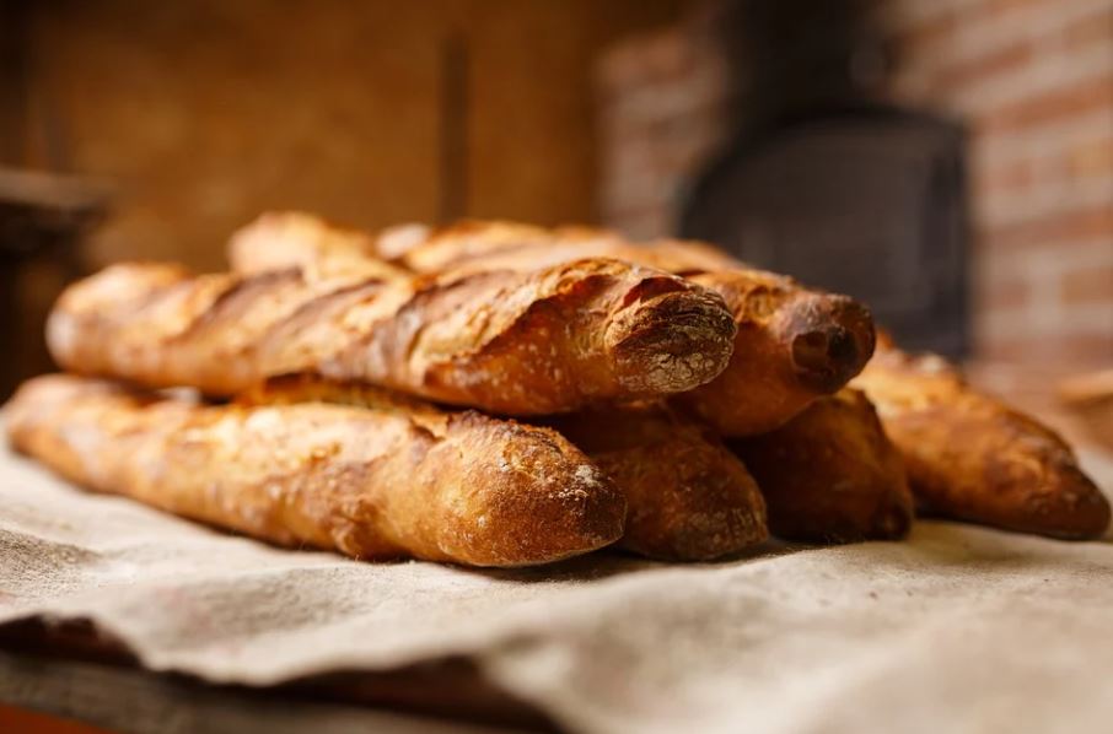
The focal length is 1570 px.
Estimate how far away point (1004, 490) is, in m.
0.786
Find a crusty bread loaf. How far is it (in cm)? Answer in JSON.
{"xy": [402, 332], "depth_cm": 74.3}
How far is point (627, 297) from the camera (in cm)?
65.5
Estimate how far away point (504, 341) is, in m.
0.685
